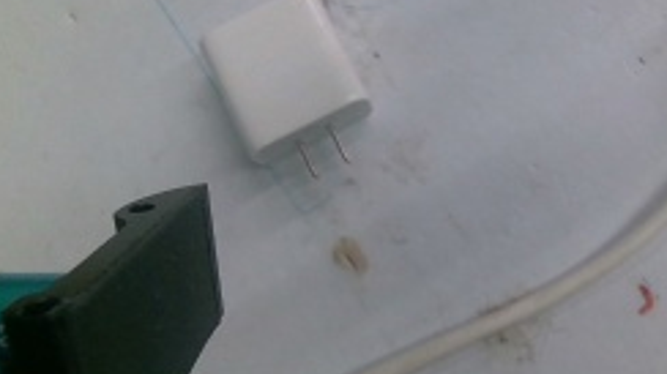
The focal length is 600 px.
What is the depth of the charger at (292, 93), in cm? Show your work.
Physical span ≈ 5.2 cm
Endpoints: (253, 9), (315, 140)
Span in the image = √((315 - 253)² + (140 - 9)²) = 145 px
Distance = focal length · physical span / span in the image = 600 · 5.2 / 145 = 21.5 cm
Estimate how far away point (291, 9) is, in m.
0.213
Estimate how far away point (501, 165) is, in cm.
23.0
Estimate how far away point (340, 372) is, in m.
0.223
